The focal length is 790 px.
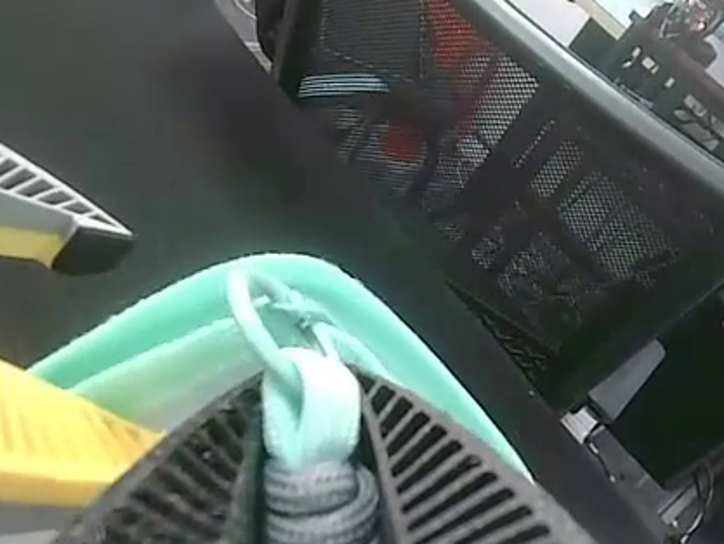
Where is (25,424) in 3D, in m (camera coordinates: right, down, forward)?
(-0.052, 0.023, 0.123)

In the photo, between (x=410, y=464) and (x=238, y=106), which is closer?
(x=410, y=464)

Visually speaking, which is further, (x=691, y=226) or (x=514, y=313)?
(x=514, y=313)

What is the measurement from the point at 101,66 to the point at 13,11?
2.79 inches

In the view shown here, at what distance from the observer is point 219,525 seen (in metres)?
0.094

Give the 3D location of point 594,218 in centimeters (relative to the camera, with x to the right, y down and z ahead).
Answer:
(19.5, -4.5, 65.6)

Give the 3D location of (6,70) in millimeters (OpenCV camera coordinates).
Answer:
(-229, -130, 515)

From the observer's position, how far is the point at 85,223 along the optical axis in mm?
179

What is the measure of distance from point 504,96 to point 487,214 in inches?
4.80

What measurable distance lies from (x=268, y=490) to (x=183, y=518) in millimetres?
17

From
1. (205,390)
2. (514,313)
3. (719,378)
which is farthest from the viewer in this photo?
(719,378)

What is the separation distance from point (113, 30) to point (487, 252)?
1.251 ft

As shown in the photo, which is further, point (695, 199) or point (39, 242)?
point (695, 199)

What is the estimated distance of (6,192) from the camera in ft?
0.538

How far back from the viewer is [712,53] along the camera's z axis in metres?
1.356

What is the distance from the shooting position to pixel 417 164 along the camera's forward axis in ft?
2.487

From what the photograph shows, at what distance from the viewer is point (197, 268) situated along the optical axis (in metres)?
0.475

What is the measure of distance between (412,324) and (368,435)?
0.427m

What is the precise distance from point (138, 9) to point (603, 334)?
489 mm

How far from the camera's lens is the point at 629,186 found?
0.610 m

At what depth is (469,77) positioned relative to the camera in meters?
0.667

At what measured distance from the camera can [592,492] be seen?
1.655 feet

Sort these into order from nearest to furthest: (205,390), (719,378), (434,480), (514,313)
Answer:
(434,480) < (205,390) < (514,313) < (719,378)
